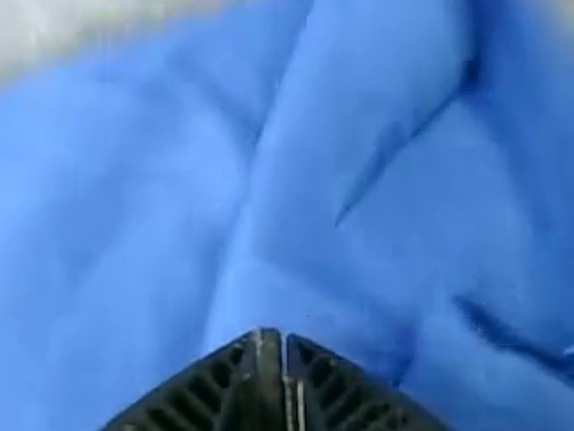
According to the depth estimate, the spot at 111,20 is 6.3 inches from the camera.
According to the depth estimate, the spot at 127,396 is 6.6 inches from the camera.
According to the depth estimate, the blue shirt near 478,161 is 6.1 inches from the camera.
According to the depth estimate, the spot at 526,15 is 5.8 inches from the camera.
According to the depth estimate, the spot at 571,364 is 6.3 inches from the camera.
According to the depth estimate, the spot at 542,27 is 5.8 inches from the camera.
